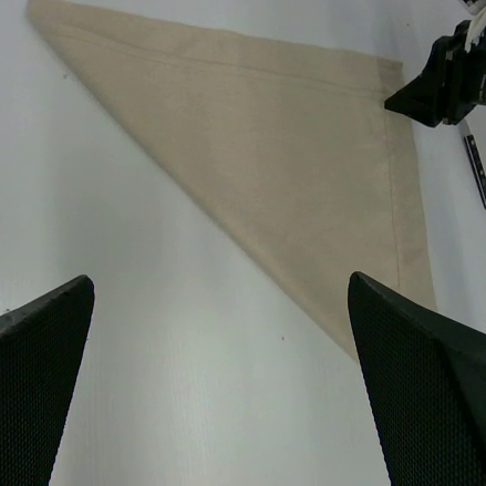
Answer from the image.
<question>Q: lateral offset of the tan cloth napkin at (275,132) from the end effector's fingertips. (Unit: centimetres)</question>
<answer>Looks like 6.6 centimetres right.</answer>
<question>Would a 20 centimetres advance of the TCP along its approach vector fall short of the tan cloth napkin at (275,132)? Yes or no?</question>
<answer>Yes.</answer>
